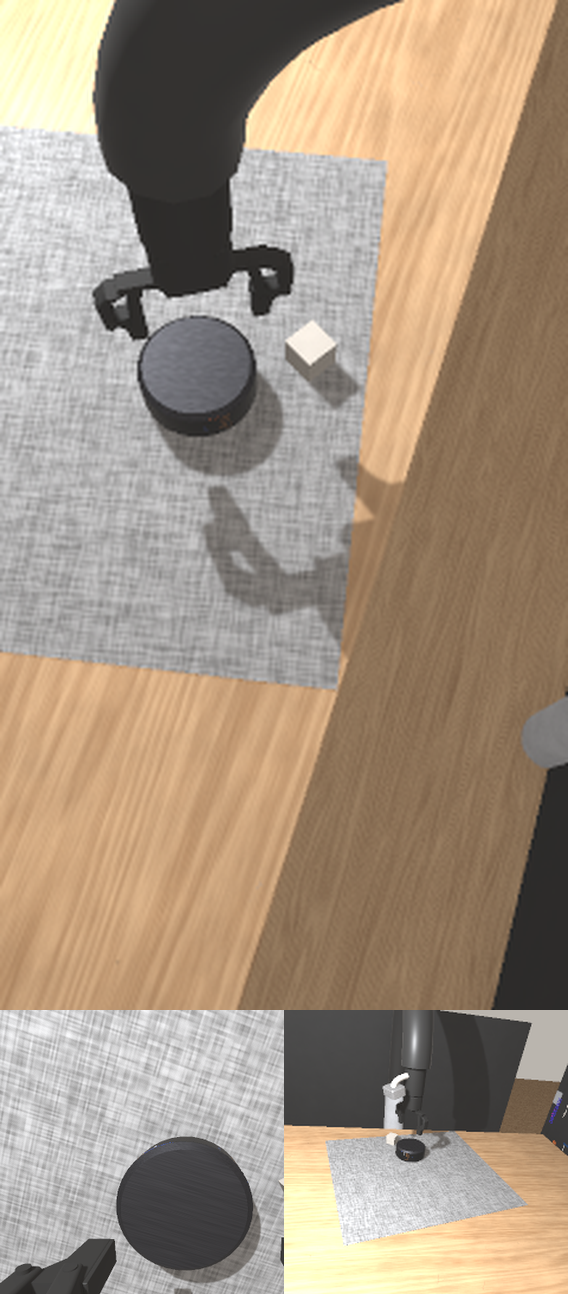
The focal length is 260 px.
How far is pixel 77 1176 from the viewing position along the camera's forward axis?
0.20 m

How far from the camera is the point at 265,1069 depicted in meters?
0.17

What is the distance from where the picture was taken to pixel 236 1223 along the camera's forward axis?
15.1 cm

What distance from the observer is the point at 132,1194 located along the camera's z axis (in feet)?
0.53

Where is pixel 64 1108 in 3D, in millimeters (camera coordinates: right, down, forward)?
(-50, -30, 197)

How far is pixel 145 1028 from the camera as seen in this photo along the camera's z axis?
0.580 feet

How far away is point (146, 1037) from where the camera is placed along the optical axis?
0.18 meters

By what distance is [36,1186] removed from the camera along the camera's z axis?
0.21 meters

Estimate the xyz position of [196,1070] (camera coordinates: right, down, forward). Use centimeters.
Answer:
(3.7, -5.4, 17.4)

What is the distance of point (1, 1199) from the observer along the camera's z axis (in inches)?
8.65

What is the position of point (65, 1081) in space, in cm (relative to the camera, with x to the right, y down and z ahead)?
(-4.9, -4.7, 19.4)

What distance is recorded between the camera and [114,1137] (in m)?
0.19
